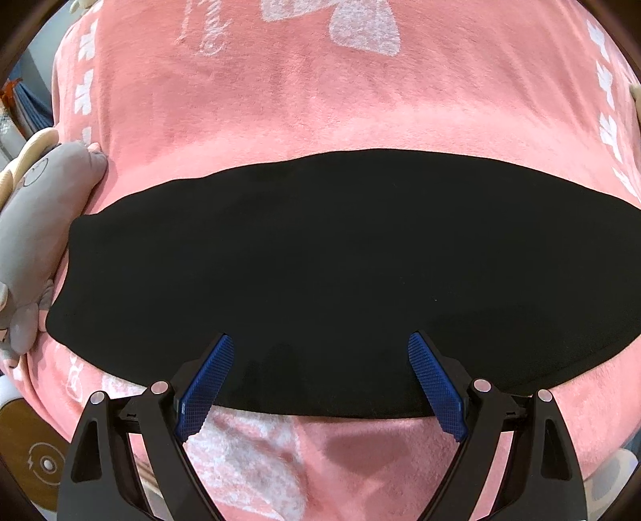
**Which is farther out, the point at (x=193, y=383) or the point at (x=116, y=250)?**
The point at (x=116, y=250)

**Which is farther out, the point at (x=273, y=160) or the point at (x=318, y=377)?**
The point at (x=273, y=160)

**Which is farther out, the point at (x=333, y=289) or the point at (x=326, y=401)?**
The point at (x=333, y=289)

**What's the camera depth reading for the point at (x=335, y=162)? Say it as you would aloud.**
Twenty-one centimetres

**How far apart are the point at (x=335, y=162) and the point at (x=116, y=250) in real space, point to point? Say it as you would aloud.**
Twenty-six centimetres

